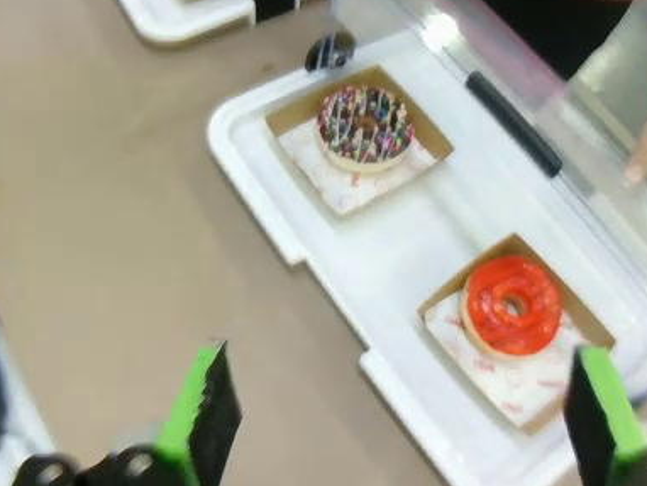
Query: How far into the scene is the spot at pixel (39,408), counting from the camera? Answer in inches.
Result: 18.6 in
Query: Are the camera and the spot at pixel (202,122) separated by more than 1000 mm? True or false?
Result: False
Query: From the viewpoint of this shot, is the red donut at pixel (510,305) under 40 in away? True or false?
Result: True
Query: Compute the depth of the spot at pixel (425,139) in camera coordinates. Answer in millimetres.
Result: 593 mm
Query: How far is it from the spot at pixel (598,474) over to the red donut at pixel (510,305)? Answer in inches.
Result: 16.9 in
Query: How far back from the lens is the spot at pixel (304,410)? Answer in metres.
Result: 0.496 m
